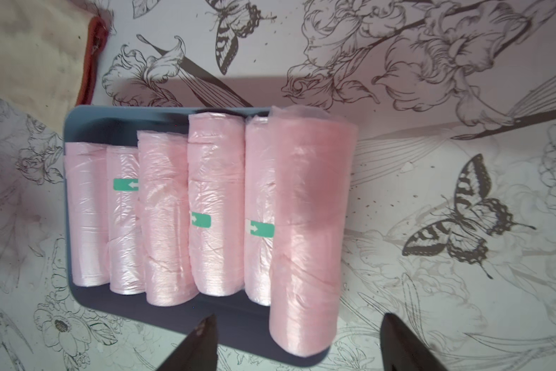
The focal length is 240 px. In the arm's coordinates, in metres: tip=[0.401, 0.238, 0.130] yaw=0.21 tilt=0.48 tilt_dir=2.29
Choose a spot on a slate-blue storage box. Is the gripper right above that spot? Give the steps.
Slate-blue storage box: at (87, 123)
Where the gripper would land: (322, 279)
Gap right in the image: about -0.243 m
Gap up in the image: about 0.108 m
Image right, in the arm's axes = (cos(yaw), sin(yaw)) = (cos(0.21), sin(0.21)) = (0.978, 0.208)
Image up, in the arm's axes = (-sin(yaw), cos(yaw)) = (-0.208, 0.978)
Move = gap right * image right + gap up * image up = -0.243 * (0.978, 0.208) + 0.108 * (-0.208, 0.978) = (-0.260, 0.055) m
Goal = tip + move = (0.401, 0.238) + (-0.260, 0.055) = (0.141, 0.293) m
Distance to move = sqrt((-0.260)^2 + 0.055^2) = 0.266 m
Lined up (within 0.02 m)? 0.266 >= 0.02, so no
